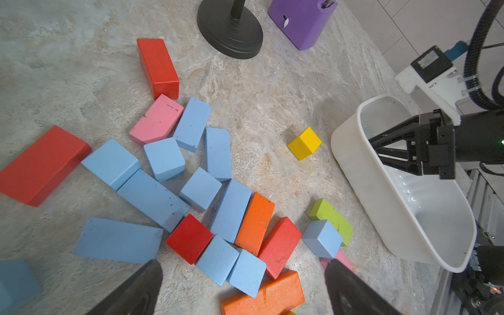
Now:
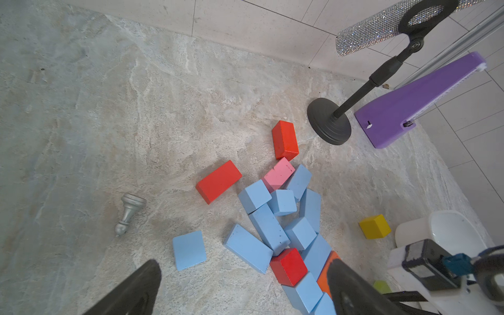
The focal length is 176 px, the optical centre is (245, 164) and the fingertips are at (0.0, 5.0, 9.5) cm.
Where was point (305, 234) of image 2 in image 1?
[204, 191]
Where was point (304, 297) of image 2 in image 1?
[211, 270]
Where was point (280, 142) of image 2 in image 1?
[148, 73]
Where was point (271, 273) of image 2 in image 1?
[174, 254]
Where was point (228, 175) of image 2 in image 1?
[56, 152]
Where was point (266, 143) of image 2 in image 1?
[135, 83]
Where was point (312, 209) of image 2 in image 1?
[218, 152]
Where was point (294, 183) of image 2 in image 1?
[184, 126]
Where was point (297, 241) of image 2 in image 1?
[194, 203]
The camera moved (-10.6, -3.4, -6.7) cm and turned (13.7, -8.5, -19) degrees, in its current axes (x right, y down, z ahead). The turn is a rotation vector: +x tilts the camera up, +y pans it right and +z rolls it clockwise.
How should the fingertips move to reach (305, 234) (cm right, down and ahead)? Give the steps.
In image 1: (204, 191)
Lens distortion: small
Corrected for the turn = (204, 191) rotated by (-13.7, 8.5, 19) degrees = (215, 223)
Parallax in x = 215 - 305 = -90 px
Pixels from centre = 215 - 245 = -30 px
Depth = (focal length * move right - pixels from centre * move ahead) / parallax = (176 * (-10.6) - (-30) * (-6.7)) / (-90) = (-1865.6 - 201) / (-90) = -2066.6 / (-90) = 23.0 cm
Right of the camera ≈ 8.0 cm
Down from the camera ≈ 8.5 cm
From the fingertips = (right, down, depth) - fingertips = (8.0, 8.5, 23.0) - (0.0, 5.0, 9.5) = (8.0, 3.5, 13.5) cm
Between the fingers? no
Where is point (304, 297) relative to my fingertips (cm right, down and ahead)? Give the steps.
In image 1: (211, 270)
Lens distortion: small
Corrected for the turn = (211, 270) rotated by (-13.7, 8.5, 19) degrees = (188, 315)
Parallax in x = 188 - 304 = -116 px
Pixels from centre = 188 - 245 = -57 px
Depth = (focal length * move right - pixels from centre * move ahead) / parallax = (176 * (-10.6) - (-57) * (-6.7)) / (-116) = (-1865.6 - 381.9) / (-116) = -2247.5 / (-116) = 19.4 cm
Right of the camera ≈ 6.6 cm
Down from the camera ≈ 13.6 cm
From the fingertips = (right, down, depth) - fingertips = (6.6, 13.6, 19.4) - (0.0, 5.0, 9.5) = (6.6, 8.6, 9.9) cm
Between the fingers? no
